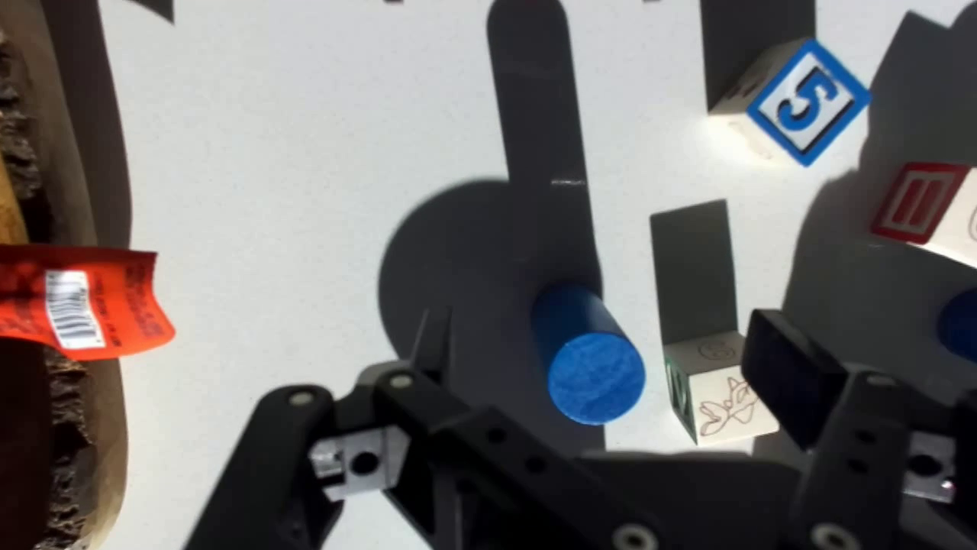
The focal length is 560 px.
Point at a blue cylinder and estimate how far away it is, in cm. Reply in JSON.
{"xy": [588, 354], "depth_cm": 16.2}
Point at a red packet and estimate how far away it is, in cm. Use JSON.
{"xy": [79, 306], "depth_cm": 15.0}
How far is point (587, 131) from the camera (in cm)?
20.5
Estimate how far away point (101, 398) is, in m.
0.172
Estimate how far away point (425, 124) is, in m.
0.203
